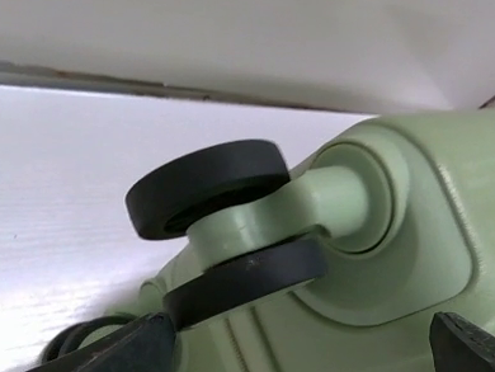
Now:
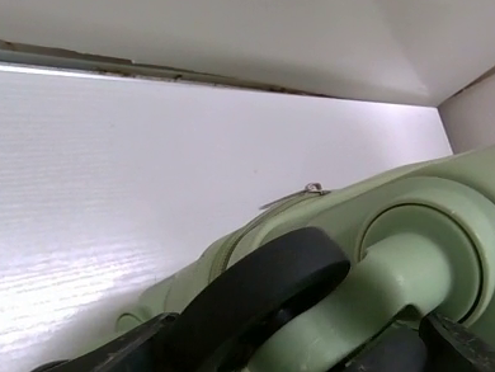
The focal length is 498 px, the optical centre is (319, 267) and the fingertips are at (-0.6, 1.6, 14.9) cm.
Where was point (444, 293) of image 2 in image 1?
[361, 220]
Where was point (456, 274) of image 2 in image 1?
[372, 204]
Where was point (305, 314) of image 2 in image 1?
[237, 206]
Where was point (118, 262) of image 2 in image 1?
[144, 245]
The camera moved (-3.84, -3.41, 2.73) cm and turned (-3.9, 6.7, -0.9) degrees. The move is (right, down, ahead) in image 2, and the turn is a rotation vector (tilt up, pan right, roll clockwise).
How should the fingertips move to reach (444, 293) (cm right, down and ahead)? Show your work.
In image 1: (361, 220)
Lens distortion: small
With the camera's turn undone = (361, 220) rotated by (3.9, -6.7, 0.9) degrees = (304, 186)
Shift in x = 304 − 444 = -140 px
Pixels from centre = 304 − 319 = -15 px
Depth = (focal length × move right − pixels from centre × move ahead) / shift = (498 × (-3.84) − (-15) × 2.73) / (-140) = (-1912.32 − (-40.95)) / (-140) = -1871.37 / (-140) = 13.4 cm
Right of the camera = (x − centre x) × depth / focal length = (444 − 319) × 13.4 / 498 = 3.4 cm
Down from the camera = (y − centre y) × depth / focal length = (293 − 267) × 13.4 / 498 = 0.7 cm
Offset = (right, down, depth) − fingertips = (3.4, 0.7, 13.4) − (-0.6, 1.6, 14.9) = (4.0, -0.9, -1.5) cm
Between the fingers? maybe
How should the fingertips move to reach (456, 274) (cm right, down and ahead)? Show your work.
In image 1: (372, 204)
Lens distortion: small
With the camera's turn undone = (372, 204) rotated by (3.9, -6.7, 0.9) degrees = (315, 170)
Shift in x = 315 − 456 = -141 px
Pixels from centre = 315 − 319 = -4 px
Depth = (focal length × move right − pixels from centre × move ahead) / shift = (498 × (-3.84) − (-4) × 2.73) / (-141) = (-1912.32 − (-10.92)) / (-141) = -1901.4 / (-141) = 13.5 cm
Right of the camera = (x − centre x) × depth / focal length = (456 − 319) × 13.5 / 498 = 3.7 cm
Down from the camera = (y − centre y) × depth / focal length = (274 − 267) × 13.5 / 498 = 0.2 cm
Offset = (right, down, depth) − fingertips = (3.7, 0.2, 13.5) − (-0.6, 1.6, 14.9) = (4.3, -1.4, -1.4) cm
Between the fingers? no
